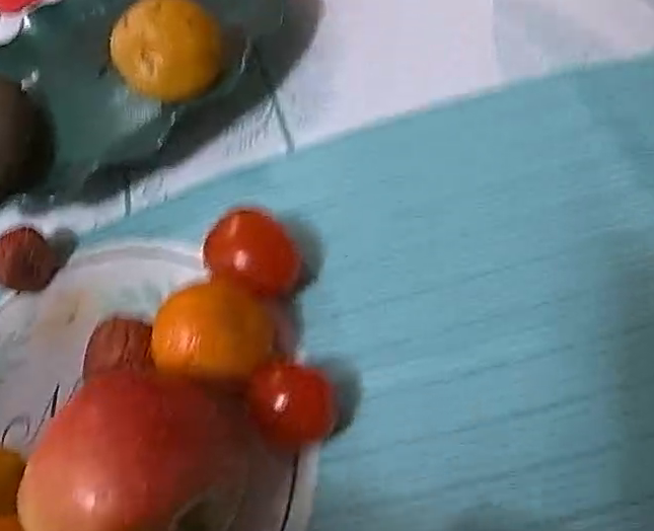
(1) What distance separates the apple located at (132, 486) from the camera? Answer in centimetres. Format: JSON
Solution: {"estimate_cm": 13.4}
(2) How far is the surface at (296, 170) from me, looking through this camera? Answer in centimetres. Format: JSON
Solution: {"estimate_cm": 25.9}
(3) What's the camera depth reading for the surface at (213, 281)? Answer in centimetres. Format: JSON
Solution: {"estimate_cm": 19.6}
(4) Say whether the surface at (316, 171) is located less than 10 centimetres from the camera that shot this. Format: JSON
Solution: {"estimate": false}
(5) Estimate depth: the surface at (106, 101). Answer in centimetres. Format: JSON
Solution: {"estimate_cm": 32.5}
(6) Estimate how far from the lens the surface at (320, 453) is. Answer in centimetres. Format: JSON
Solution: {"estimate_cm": 18.8}
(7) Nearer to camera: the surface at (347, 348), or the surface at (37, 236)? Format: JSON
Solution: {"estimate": "surface at (347, 348)"}
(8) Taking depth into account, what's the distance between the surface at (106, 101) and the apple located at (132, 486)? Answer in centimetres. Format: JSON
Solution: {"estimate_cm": 25.1}
